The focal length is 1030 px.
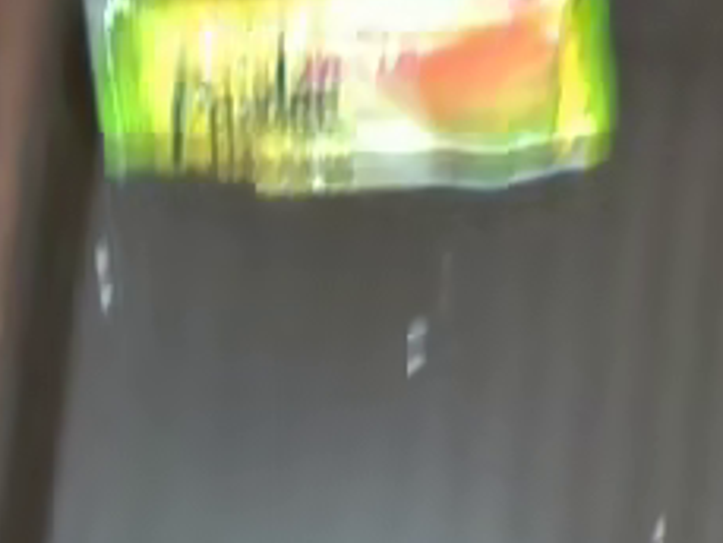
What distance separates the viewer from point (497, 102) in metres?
0.285

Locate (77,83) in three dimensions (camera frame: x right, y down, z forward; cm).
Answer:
(-6.9, -4.7, 28.5)

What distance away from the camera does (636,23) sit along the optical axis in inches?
11.76

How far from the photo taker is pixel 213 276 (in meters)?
0.289

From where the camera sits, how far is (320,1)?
0.935ft

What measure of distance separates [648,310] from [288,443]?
109 millimetres

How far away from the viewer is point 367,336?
0.291 meters

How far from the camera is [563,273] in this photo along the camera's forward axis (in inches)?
11.59

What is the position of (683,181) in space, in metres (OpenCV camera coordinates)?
(0.096, -0.027, 0.298)

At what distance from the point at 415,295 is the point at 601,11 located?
0.100m

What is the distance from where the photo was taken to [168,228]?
0.288 m

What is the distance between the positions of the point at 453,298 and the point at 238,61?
8.4 centimetres

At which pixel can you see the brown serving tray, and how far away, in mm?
(550, 456), 293 mm

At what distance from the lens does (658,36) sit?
0.299 m

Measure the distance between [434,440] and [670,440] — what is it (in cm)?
7.1

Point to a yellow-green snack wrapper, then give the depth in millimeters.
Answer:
[361,55], 286 millimeters
